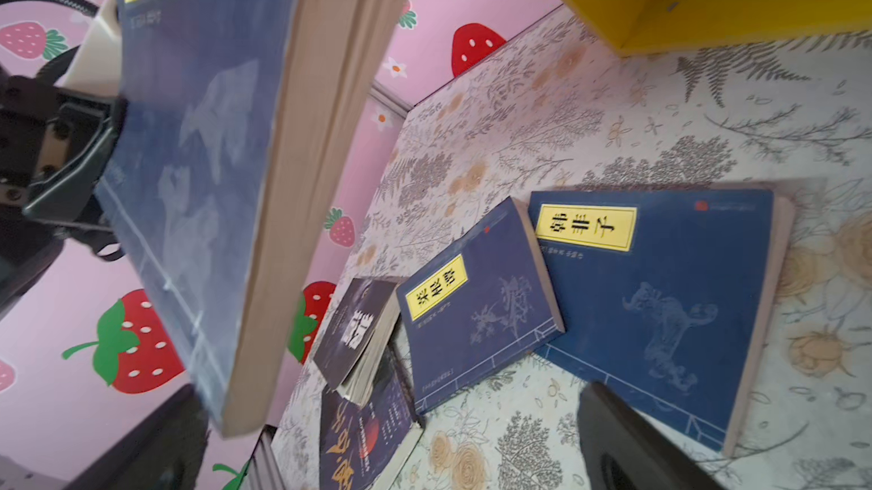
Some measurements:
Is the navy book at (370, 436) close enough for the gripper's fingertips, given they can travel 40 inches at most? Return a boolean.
True

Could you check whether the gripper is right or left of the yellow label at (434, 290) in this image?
Left

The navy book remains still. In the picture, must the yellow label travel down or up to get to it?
Down

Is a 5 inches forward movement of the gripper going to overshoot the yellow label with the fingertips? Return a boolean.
False

